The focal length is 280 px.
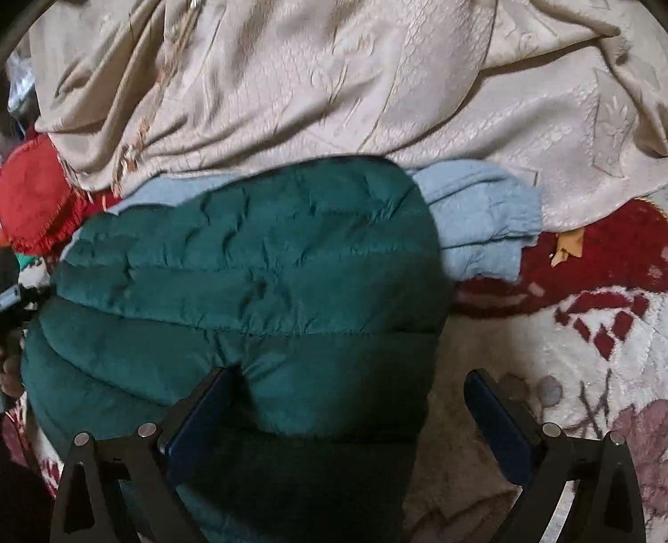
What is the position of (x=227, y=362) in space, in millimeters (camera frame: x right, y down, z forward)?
(-50, 41, 115)

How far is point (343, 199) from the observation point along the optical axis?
7.17 inches

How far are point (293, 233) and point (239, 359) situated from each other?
3.21 inches

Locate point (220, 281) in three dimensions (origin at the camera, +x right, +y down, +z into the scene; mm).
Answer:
(-66, 5, 150)

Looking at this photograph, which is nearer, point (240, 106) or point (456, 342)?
point (456, 342)

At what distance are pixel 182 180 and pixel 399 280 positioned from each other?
0.34m

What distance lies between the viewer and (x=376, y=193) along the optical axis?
0.18 m

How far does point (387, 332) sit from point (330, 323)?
26 mm

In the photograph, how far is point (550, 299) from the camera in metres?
0.19

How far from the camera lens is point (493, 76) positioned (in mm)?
207

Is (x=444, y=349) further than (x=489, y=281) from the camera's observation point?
No

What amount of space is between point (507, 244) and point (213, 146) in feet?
1.14

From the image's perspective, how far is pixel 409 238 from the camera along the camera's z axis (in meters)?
0.16

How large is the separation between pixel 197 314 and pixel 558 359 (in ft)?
0.81

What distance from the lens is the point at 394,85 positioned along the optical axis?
0.768ft

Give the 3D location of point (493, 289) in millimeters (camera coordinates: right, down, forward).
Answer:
(131, 13, 199)

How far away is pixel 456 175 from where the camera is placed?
226 mm

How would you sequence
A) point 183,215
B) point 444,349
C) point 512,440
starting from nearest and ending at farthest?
point 512,440 < point 444,349 < point 183,215

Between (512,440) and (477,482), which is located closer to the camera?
(512,440)

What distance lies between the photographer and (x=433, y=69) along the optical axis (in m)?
0.20

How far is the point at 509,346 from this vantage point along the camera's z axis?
0.16 metres

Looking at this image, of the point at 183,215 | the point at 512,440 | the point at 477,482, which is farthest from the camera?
the point at 183,215

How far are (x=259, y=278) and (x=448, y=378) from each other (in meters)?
0.13
